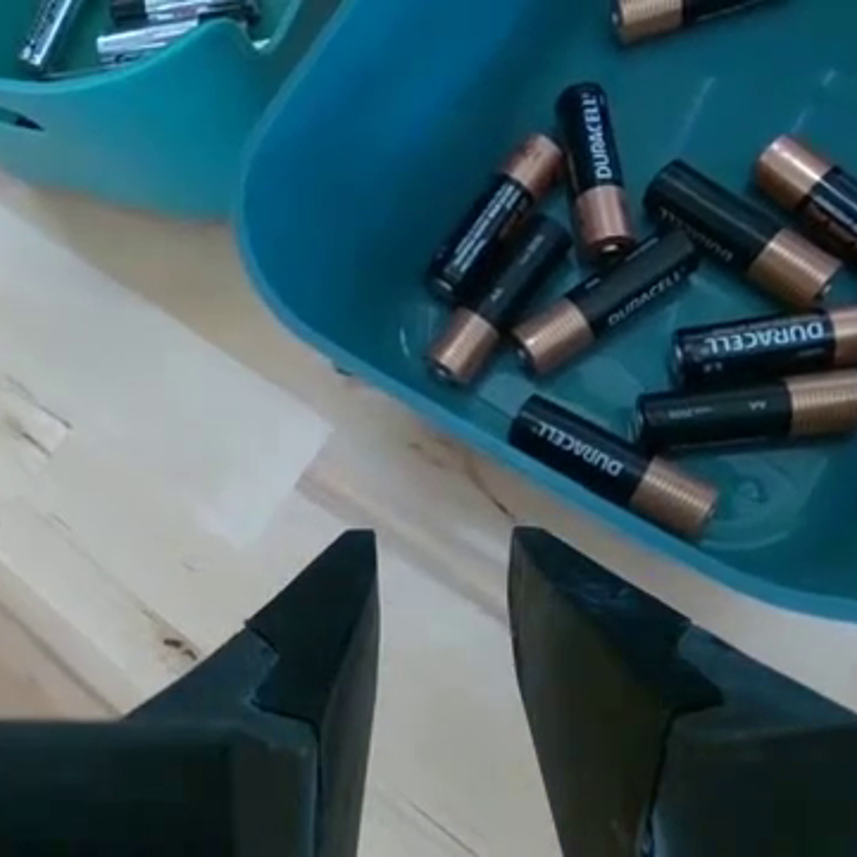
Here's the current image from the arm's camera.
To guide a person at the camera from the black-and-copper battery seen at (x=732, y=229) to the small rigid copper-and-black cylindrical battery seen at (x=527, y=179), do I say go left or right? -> left
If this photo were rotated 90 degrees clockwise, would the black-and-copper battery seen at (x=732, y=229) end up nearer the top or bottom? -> bottom
